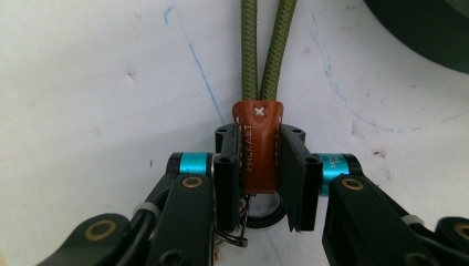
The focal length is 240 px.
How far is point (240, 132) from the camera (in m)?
0.087
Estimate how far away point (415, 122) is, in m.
0.107
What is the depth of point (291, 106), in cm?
11.1
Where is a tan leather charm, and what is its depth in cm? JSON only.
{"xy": [258, 114], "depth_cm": 8.5}
